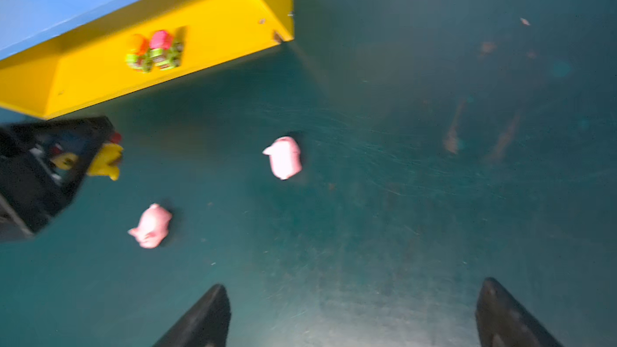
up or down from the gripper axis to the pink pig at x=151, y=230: down
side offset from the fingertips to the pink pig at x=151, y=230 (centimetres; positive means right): -23.9
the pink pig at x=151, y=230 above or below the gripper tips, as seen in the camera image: above
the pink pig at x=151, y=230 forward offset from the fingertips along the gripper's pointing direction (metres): 0.217
